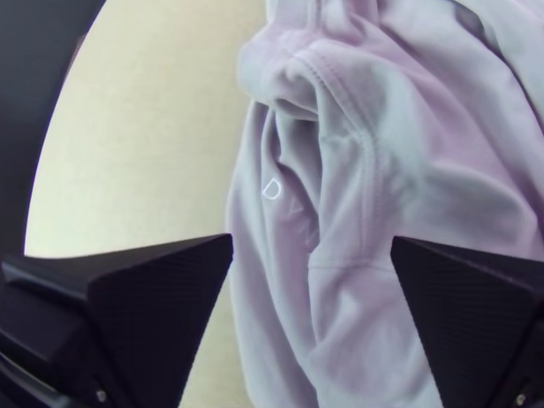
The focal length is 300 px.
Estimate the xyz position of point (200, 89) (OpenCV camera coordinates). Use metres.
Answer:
(-0.056, -0.084, 0.214)

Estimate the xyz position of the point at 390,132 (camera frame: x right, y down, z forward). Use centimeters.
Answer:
(5.2, -3.1, 12.4)

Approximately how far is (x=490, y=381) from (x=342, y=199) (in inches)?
4.10

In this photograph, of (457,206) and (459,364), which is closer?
(459,364)

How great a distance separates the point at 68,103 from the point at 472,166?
471mm

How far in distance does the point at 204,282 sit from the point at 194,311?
0.01m

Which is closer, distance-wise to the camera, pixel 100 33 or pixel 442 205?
pixel 442 205

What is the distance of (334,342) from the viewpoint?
0.425 feet

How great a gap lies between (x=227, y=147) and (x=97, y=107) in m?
0.21

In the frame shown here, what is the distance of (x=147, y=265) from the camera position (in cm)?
6.8

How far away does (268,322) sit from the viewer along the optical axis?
0.16 metres

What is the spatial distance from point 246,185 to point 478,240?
0.13 m

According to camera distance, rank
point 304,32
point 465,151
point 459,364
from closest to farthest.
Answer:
point 459,364, point 465,151, point 304,32

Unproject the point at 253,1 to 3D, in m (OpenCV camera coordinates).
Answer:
(-0.020, -0.157, 0.199)

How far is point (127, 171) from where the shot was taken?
0.25m

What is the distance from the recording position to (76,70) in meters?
0.36

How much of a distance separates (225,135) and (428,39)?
139mm

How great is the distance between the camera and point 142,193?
237mm

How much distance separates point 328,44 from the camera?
122 mm

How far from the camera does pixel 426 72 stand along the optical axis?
0.399 feet

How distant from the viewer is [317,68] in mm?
119

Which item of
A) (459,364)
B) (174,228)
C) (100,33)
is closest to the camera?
(459,364)

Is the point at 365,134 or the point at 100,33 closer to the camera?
the point at 365,134
